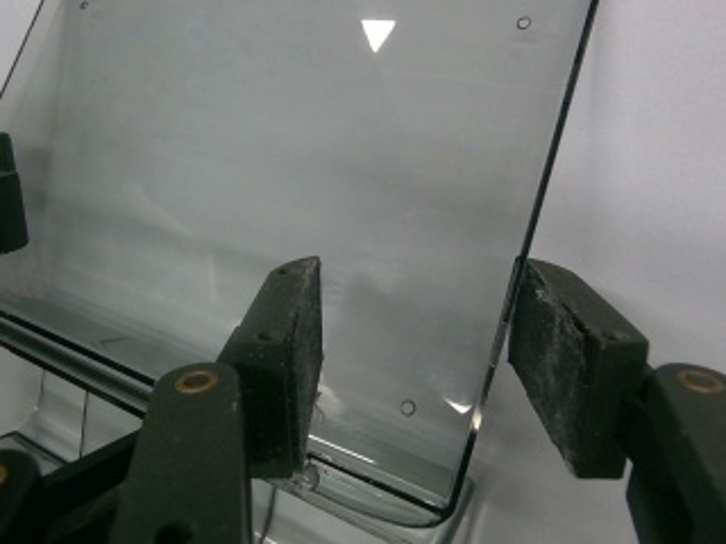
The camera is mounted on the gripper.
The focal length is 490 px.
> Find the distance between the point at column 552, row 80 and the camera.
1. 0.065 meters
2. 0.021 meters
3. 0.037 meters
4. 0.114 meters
4
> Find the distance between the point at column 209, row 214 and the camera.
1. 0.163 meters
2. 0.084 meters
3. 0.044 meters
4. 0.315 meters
1
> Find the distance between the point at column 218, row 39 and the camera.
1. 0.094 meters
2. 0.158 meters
2
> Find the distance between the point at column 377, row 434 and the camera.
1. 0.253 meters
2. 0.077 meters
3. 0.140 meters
3
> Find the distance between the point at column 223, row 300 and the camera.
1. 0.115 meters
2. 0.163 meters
2
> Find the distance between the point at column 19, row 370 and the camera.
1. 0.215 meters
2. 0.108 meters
1
